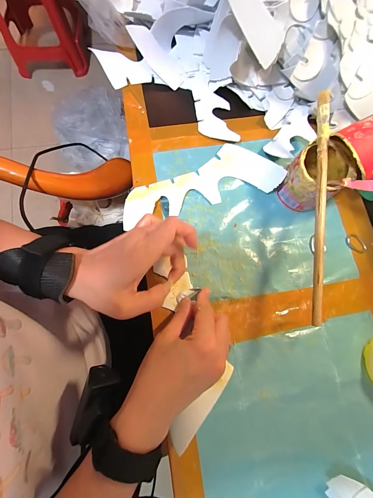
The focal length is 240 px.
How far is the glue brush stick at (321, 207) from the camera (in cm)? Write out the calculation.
Opposite edges: (324, 91), (315, 326)
Physical size ≈ 24.5 cm
Size in pixels = √((324 - 315)² + (326 - 91)²) = 235 px
Distance from the camera = focal length · physical size / size in pixels = 240 · 24.5 / 235 = 25.0 cm
